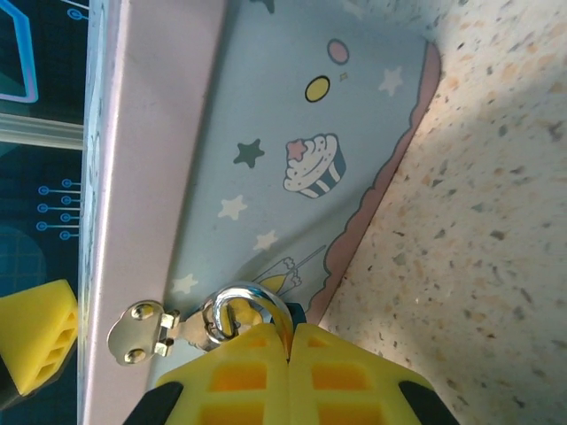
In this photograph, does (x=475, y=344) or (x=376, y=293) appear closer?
(x=475, y=344)

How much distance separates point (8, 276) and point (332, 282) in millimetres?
731

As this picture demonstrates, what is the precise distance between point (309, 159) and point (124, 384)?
0.08m

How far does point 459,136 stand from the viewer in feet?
0.27

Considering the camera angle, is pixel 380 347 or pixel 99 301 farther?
pixel 380 347

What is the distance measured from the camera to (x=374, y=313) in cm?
10.5

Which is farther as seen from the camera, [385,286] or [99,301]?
[385,286]

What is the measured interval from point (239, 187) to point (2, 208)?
772 millimetres

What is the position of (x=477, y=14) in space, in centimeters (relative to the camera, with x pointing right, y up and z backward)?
(4.5, 4.7, -8.1)

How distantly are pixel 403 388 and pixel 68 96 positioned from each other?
75.4 cm

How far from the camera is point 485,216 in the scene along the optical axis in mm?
78

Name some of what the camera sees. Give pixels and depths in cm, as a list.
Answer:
- padlock (257,290): 8.8 cm
- hasp (138,335): 8.5 cm

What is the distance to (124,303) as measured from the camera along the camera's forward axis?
0.08m

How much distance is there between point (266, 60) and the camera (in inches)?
2.50

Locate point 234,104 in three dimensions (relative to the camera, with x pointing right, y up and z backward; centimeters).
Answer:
(-1.0, 2.1, -6.6)

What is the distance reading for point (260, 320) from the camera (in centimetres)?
9.2

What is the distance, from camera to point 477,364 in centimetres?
7.8

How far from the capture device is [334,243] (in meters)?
0.10
